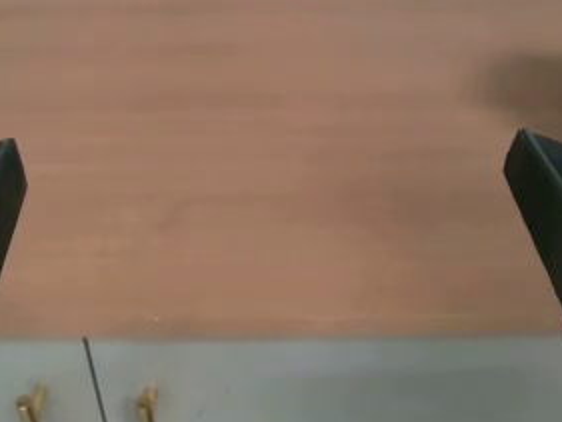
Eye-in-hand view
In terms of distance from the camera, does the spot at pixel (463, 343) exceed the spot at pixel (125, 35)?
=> Nope.
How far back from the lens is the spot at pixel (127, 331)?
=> 39.8 cm.
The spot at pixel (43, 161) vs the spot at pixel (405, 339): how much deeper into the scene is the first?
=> 8.8 cm.
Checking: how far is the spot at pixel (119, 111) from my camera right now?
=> 58.1 cm.
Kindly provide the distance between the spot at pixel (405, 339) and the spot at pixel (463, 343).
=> 3.9 cm.
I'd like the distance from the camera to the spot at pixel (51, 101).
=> 59.1 cm.
